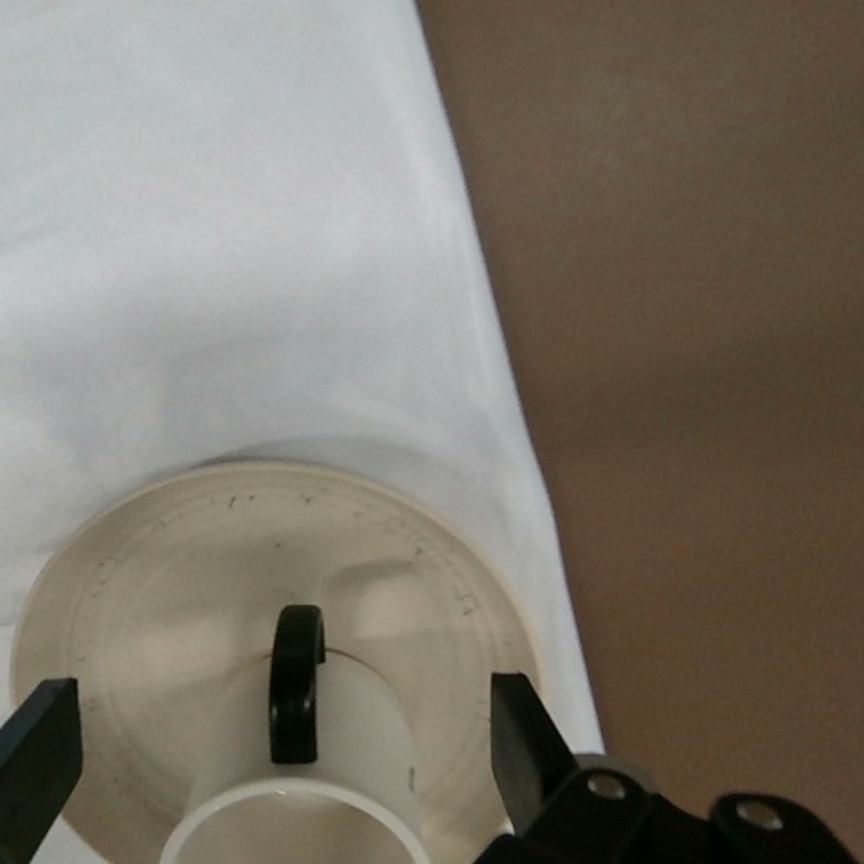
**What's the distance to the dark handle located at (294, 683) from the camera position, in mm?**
235 millimeters.

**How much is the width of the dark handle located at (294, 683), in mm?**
15 millimeters.

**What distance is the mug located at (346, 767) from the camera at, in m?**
0.237 meters.

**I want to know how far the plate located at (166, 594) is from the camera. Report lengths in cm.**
30.3 centimeters.

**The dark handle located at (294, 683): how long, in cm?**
5.7 centimeters.

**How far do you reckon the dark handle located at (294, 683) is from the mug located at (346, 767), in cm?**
3.5 centimeters.

